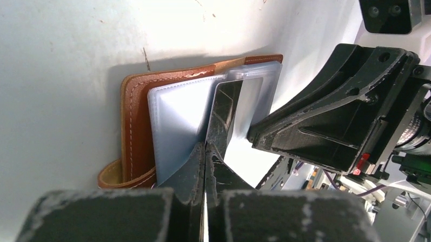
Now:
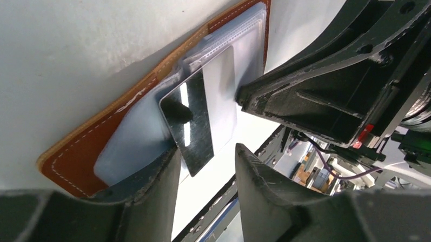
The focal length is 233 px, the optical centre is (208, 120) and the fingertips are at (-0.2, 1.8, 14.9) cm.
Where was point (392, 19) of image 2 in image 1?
[373, 66]
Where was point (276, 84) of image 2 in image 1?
[280, 124]
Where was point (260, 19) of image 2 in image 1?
[276, 70]
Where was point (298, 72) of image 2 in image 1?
[298, 112]
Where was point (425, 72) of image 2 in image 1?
[407, 108]
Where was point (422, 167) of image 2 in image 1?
[424, 187]
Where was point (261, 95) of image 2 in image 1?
[268, 134]
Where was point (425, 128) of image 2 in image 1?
[420, 152]
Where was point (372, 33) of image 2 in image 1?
[358, 77]
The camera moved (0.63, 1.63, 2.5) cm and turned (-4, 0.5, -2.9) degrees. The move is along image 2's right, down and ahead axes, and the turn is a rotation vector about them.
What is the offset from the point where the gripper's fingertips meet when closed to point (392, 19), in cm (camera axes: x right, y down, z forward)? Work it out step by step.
Same point in image 1: (373, 66)
Lens distortion: small
Corrected for the turn = (373, 66) rotated by (4, -0.5, 2.9) degrees = (376, 57)
Parallax in y = 57 − 19 = 38 px
Pixels from centre = 57 − 120 = -63 px
Depth = (focal length × move down − pixels from centre × move ahead) / parallax = (233 × 1.63 − (-63) × 2.5) / 38 = (379.79 − (-157.5)) / 38 = 537.29 / 38 = 14.1 cm
Right of the camera ≈ 11.3 cm
Down from the camera ≈ -6.2 cm
Offset = (right, down, depth) − fingertips = (11.3, -6.2, 14.1) − (-0.2, 1.8, 14.9) = (11.5, -8.0, -0.8) cm
Would closing now pinch that exact spot? no
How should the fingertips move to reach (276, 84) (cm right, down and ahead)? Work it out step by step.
Same point in image 1: (280, 124)
Lens distortion: small
Corrected for the turn = (280, 124) rotated by (4, -0.5, 2.9) degrees = (278, 111)
Parallax in y = 111 − 84 = 27 px
Pixels from centre = 111 − 120 = -9 px
Depth = (focal length × move down − pixels from centre × move ahead) / parallax = (233 × 1.63 − (-9) × 2.5) / 27 = (379.79 − (-22.5)) / 27 = 402.29 / 27 = 14.9 cm
Right of the camera = (x − centre x) × depth / focal length = (276 − 208) × 14.9 / 233 = 4.3 cm
Down from the camera = (y − centre y) × depth / focal length = (84 − 120) × 14.9 / 233 = -2.3 cm
Offset = (right, down, depth) − fingertips = (4.3, -2.3, 14.9) − (-0.2, 1.8, 14.9) = (4.5, -4.1, 0.0) cm
Would closing now pinch that exact spot? no
